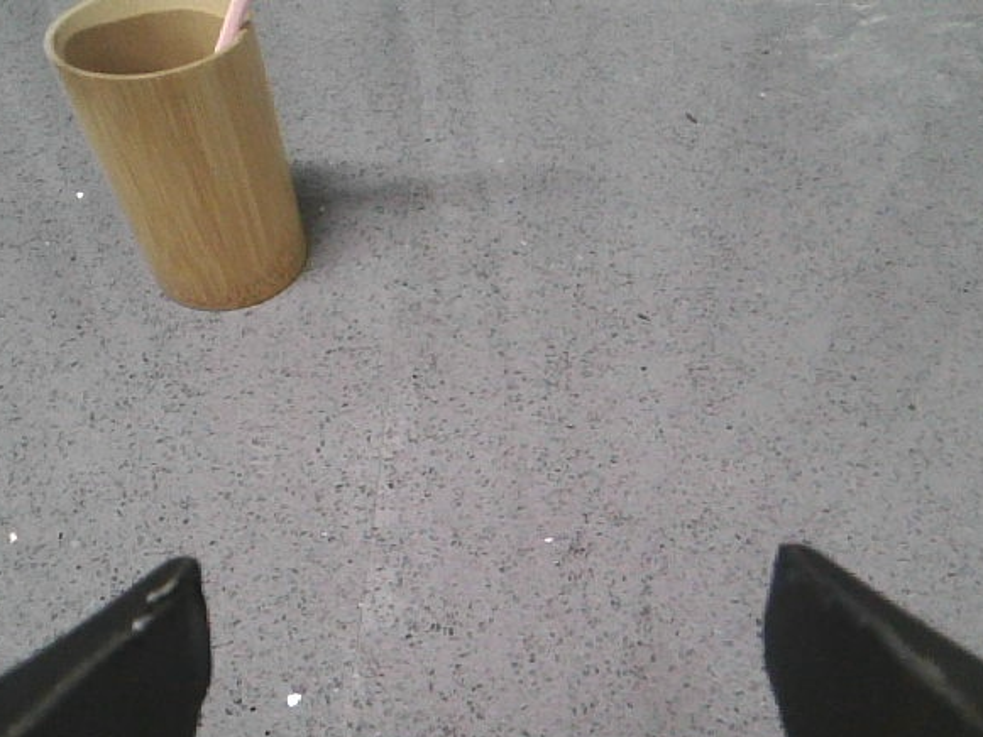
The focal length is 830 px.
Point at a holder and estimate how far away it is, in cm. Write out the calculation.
Pixel: (183, 156)
Opposite edges: (103, 168), (279, 126)
Size in the image = sqrt((279 - 103)^2 + (168 - 126)^2) = 181 px
Actual size ≈ 7.6 cm
Depth = focal length * actual size / size in the image = 830 * 7.6 / 181 = 34.9 cm
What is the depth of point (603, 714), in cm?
29.3
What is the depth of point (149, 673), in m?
0.094
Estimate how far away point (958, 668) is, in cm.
8.2
